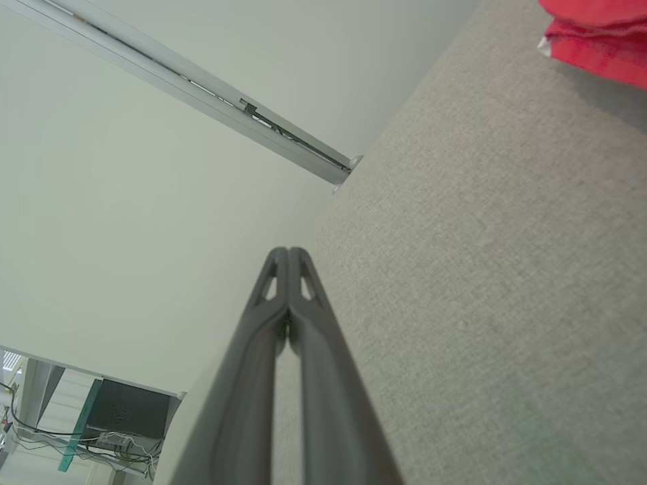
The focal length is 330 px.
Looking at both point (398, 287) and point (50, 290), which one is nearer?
point (398, 287)

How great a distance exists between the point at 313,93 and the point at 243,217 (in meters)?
0.303

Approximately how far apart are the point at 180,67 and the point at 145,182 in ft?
0.816

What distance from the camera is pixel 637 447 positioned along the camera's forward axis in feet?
0.371

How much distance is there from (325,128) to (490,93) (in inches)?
17.83

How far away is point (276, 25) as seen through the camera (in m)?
0.540

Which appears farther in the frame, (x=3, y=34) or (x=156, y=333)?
(x=156, y=333)

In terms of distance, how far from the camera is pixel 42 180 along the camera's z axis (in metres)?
0.628

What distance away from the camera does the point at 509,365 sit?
0.156 meters

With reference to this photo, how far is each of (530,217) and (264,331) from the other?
0.160 metres

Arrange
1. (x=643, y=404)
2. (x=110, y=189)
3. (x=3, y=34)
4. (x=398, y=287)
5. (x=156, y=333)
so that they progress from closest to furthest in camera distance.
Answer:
1. (x=643, y=404)
2. (x=398, y=287)
3. (x=3, y=34)
4. (x=110, y=189)
5. (x=156, y=333)

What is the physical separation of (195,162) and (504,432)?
2.166ft

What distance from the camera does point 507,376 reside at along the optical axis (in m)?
0.155

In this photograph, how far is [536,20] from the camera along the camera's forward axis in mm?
232

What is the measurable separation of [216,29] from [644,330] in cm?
64.0

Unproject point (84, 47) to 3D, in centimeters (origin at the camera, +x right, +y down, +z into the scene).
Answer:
(-40.6, -33.4, 50.5)

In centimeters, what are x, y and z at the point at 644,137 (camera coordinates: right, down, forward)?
(13.7, -4.5, 14.7)

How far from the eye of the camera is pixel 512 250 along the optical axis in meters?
0.176

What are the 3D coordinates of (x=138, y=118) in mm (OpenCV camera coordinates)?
(-354, -239, 588)

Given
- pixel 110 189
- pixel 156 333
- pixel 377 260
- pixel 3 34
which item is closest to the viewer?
pixel 377 260

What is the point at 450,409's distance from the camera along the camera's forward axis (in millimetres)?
170

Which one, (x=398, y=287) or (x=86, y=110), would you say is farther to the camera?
(x=86, y=110)

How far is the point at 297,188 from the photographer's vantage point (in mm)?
715
